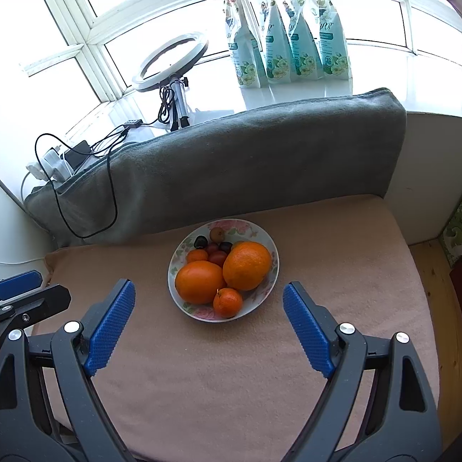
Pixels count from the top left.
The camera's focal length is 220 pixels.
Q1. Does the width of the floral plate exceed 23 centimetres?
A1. no

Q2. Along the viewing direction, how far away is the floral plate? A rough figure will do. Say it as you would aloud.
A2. twenty-eight centimetres

